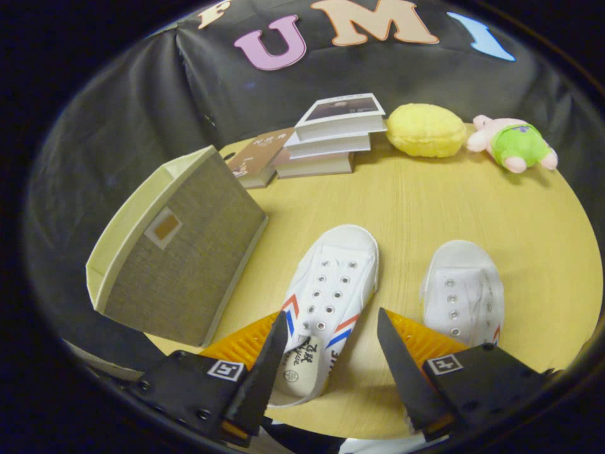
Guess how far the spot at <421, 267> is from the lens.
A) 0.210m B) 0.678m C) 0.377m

A

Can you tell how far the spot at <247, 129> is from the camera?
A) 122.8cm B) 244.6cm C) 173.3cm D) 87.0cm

D

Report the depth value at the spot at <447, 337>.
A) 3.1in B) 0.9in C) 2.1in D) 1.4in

A

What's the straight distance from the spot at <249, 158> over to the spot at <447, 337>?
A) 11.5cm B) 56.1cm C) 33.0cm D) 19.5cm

B

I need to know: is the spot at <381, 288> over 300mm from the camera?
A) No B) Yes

A

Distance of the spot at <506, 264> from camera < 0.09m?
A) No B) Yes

A

